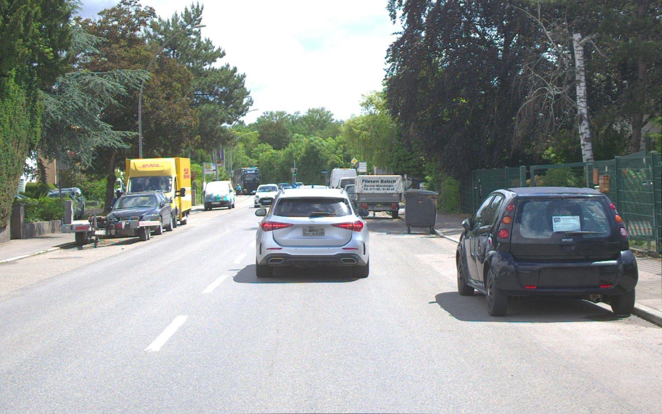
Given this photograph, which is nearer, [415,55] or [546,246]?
[546,246]

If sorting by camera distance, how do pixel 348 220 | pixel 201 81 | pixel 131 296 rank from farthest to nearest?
pixel 201 81 > pixel 348 220 > pixel 131 296

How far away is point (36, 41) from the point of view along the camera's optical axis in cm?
3286

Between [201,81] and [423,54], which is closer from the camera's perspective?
[423,54]

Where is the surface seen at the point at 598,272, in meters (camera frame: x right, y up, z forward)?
(2.96, -0.76, 12.98)

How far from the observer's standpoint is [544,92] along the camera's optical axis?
41274 mm

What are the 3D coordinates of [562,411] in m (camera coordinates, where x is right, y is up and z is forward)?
(1.57, -1.39, 7.90)

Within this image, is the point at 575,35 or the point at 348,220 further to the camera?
the point at 575,35

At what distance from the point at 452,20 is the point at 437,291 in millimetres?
25377

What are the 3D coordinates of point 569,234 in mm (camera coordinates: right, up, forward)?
(2644, -341, 13011)

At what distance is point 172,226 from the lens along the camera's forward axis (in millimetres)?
39293

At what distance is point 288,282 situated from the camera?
18251mm

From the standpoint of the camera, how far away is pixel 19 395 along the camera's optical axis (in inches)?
340

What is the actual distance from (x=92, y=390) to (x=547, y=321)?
5986mm

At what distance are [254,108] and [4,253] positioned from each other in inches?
1783

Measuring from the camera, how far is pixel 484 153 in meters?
42.1

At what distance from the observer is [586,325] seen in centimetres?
1269

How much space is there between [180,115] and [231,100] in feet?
29.5

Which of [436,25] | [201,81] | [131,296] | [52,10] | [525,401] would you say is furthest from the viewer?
[201,81]

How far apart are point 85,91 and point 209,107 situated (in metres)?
28.1

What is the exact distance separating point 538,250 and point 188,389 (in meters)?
5.63

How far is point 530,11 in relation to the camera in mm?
39779

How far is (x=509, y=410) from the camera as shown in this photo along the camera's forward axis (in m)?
7.96
